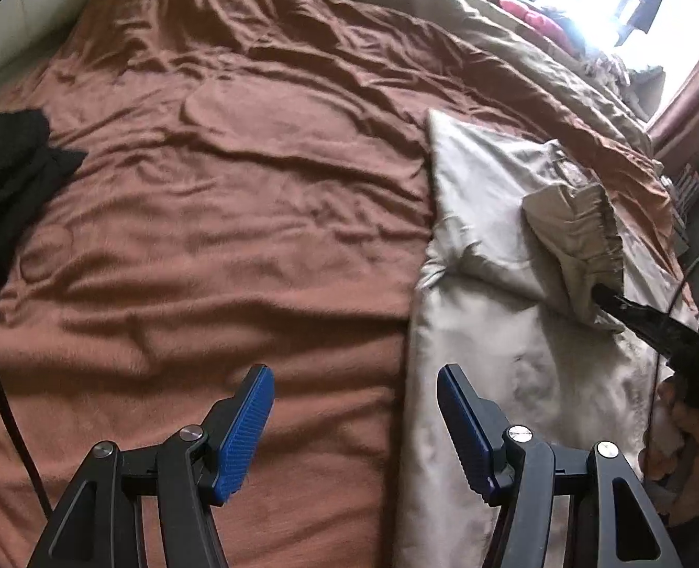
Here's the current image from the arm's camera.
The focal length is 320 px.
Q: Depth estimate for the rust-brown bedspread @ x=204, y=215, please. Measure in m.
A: 0.220 m
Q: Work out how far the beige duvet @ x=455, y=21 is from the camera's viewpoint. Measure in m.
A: 0.667 m
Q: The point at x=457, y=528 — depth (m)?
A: 0.147 m
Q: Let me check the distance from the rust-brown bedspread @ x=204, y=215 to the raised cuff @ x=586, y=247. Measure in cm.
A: 35.3 cm
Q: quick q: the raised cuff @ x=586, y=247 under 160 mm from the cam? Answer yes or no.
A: no
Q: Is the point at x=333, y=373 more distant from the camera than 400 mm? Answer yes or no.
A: no
